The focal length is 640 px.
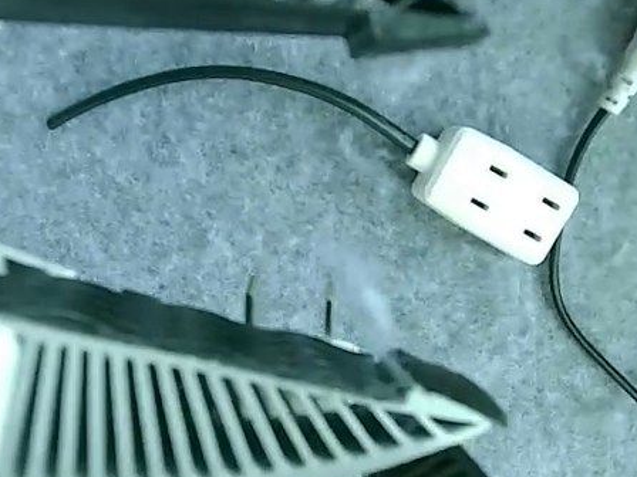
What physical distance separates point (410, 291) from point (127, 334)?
0.18 metres

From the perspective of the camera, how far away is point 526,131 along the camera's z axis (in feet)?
0.74

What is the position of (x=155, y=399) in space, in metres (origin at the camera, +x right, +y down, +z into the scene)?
(-0.018, 0.018, 0.070)

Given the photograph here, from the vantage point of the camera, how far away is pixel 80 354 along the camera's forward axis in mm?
67

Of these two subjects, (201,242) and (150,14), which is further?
(201,242)

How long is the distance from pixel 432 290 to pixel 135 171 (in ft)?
0.38

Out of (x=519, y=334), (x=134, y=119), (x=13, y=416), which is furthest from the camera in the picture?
(x=519, y=334)

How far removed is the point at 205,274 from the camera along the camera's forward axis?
0.23 m

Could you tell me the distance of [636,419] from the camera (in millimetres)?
262

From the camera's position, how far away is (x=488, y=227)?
21.2cm

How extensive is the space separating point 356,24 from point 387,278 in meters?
0.17

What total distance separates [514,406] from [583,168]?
9.7 cm

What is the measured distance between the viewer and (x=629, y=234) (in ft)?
0.79

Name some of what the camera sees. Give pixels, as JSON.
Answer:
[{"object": "white two-prong plug", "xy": [344, 345]}]

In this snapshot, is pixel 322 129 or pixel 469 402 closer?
pixel 469 402

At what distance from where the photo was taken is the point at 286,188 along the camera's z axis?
22.5cm

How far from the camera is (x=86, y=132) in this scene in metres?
0.22

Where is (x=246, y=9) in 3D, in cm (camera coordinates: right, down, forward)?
(-0.8, -2.5, 7.0)
